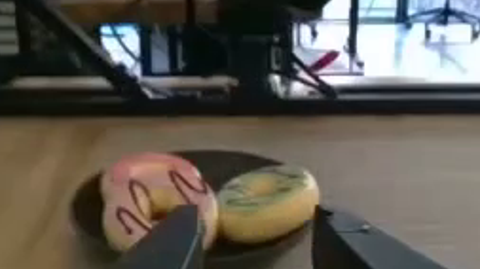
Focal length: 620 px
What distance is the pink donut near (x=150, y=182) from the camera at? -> 0.47 m.
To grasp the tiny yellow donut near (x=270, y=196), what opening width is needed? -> 0.07 m.
